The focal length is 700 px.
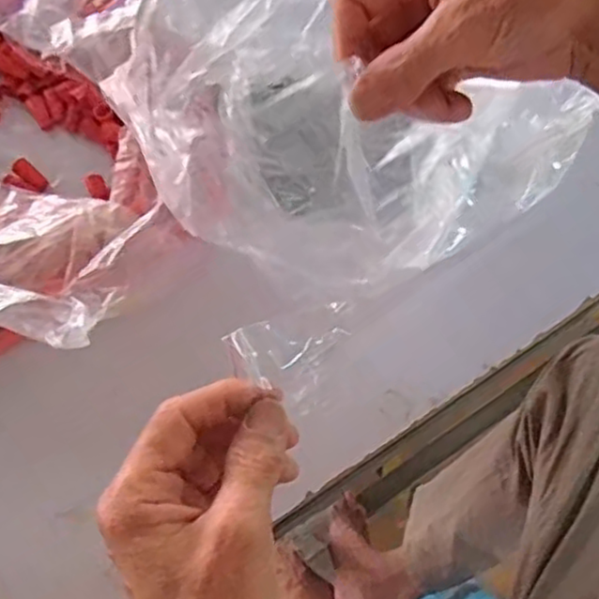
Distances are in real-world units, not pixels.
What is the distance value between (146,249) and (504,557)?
520mm

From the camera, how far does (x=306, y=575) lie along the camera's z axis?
2.860 feet

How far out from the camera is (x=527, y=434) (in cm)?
65.6

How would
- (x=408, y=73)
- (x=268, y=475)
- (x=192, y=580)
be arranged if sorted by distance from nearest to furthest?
(x=192, y=580)
(x=268, y=475)
(x=408, y=73)

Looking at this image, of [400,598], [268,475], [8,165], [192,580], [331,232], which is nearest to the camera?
[192,580]

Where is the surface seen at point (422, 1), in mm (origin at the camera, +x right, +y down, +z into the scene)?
(58, -139, 341)

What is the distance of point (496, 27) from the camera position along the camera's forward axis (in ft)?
1.022

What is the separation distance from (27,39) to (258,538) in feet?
1.142

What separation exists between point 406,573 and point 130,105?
0.601 meters

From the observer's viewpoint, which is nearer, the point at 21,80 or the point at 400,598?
the point at 21,80

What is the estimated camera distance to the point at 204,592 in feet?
0.844

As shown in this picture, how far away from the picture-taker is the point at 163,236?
433mm

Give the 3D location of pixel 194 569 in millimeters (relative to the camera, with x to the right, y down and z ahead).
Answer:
(-40, 103, 260)

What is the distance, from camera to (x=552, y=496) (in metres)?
0.600

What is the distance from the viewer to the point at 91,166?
0.498 m

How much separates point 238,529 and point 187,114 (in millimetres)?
274

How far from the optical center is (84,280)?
1.170ft

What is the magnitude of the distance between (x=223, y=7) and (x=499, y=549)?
0.579 metres

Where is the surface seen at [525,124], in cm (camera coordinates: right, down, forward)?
(15.3, -11.7, 47.3)

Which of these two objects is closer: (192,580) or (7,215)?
(192,580)

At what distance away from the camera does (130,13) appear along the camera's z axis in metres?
0.419

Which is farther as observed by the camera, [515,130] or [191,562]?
[515,130]

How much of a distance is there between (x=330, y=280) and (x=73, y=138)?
0.718 ft
